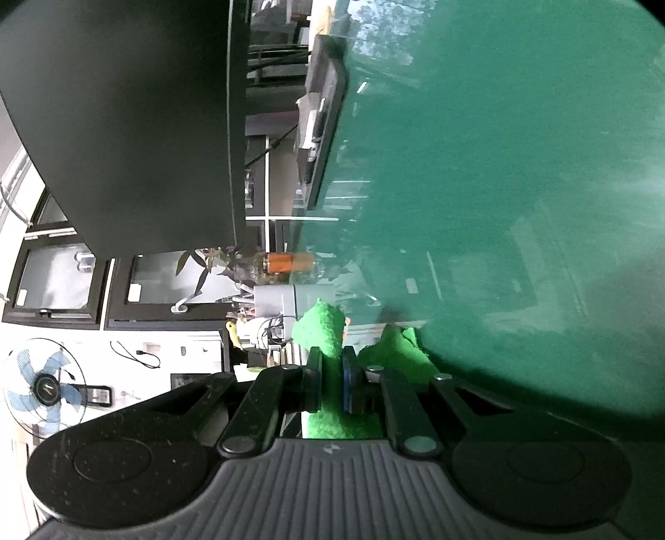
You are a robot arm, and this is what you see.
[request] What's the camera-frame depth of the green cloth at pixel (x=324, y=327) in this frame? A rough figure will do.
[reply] Roughly 6 in from the viewpoint.
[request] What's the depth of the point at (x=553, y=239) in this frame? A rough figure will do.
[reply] Roughly 3 in from the viewpoint.
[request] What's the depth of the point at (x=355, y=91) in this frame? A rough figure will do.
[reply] Roughly 10 in from the viewpoint.
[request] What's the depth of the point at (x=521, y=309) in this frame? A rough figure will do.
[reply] Roughly 4 in from the viewpoint.
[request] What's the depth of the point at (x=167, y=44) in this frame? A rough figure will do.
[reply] Roughly 8 in from the viewpoint.
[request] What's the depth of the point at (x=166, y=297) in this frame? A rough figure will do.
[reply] Roughly 50 in from the viewpoint.
